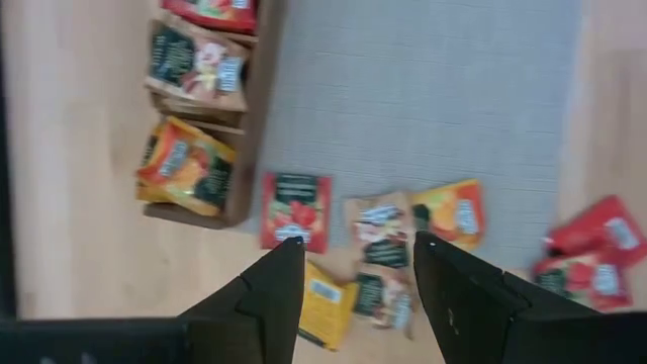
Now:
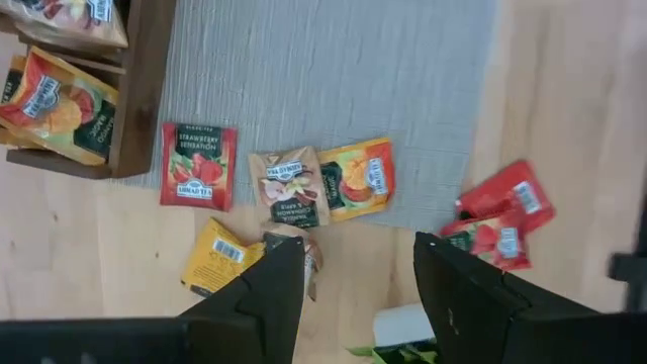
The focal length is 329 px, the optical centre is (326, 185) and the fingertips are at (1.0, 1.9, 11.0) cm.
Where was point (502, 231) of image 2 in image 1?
[597, 267]
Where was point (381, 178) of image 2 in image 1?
[470, 218]
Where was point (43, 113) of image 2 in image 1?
[173, 172]
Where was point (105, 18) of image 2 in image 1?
[232, 89]
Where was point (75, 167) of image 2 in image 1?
[194, 217]
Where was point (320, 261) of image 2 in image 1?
[414, 300]
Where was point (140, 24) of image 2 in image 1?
[256, 92]
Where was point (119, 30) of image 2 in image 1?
[242, 98]
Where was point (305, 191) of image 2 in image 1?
[397, 232]
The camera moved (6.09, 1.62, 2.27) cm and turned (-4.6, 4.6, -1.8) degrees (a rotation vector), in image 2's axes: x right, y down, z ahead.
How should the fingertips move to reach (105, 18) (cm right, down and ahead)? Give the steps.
In image 1: (232, 89)
Lens distortion: small
Without the rotation = (232, 89) rotated by (4.6, -4.6, 1.8) degrees = (203, 53)
Parallax in x = 203 − 105 = 98 px
Pixels from centre = 203 − 326 = -123 px
Depth = (focal length × move right − pixels from centre × move ahead) / parallax = (329 × 6.09 − (-123) × 2.27) / 98 = (2003.61 − (-279.21)) / 98 = 2282.82 / 98 = 23.3 cm
Right of the camera ≈ -15.9 cm
Down from the camera ≈ -12.0 cm
Offset = (right, down, depth) − fingertips = (-15.9, -12.0, 23.3) − (1.0, 1.9, 11.0) = (-16.9, -13.9, 12.3) cm
Would the fingertips close on that exact spot? no
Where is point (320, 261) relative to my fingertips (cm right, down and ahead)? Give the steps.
In image 1: (414, 300)
Lens distortion: small
Without the rotation = (414, 300) rotated by (4.6, -4.6, 1.8) degrees = (381, 272)
Parallax in x = 381 − 320 = 61 px
Pixels from centre = 381 − 326 = 55 px
Depth = (focal length × move right − pixels from centre × move ahead) / parallax = (329 × 6.09 − 55 × 2.27) / 61 = (2003.61 − 124.85) / 61 = 1878.76 / 61 = 30.8 cm
Right of the camera = (x − centre x) × depth / focal length = (320 − 326) × 30.8 / 329 = -0.6 cm
Down from the camera = (y − centre y) × depth / focal length = (261 − 185) × 30.8 / 329 = 7.1 cm
Offset = (right, down, depth) − fingertips = (-0.6, 7.1, 30.8) − (1.0, 1.9, 11.0) = (-1.6, 5.2, 19.8) cm
Would the fingertips close on that exact spot? no
